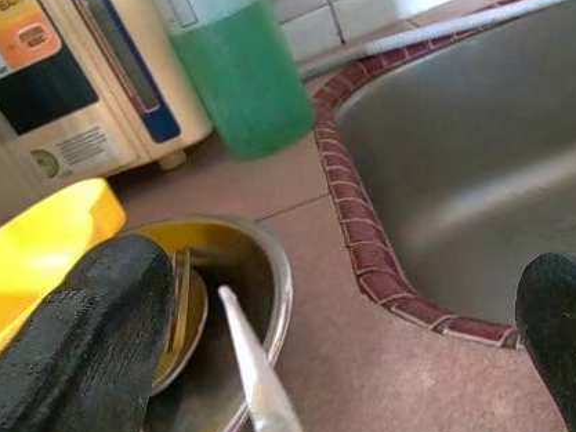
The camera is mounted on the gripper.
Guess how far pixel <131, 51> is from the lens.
31.3 centimetres or so.
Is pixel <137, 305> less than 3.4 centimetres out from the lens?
no
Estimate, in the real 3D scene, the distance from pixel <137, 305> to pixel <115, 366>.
About 1.0 centimetres.
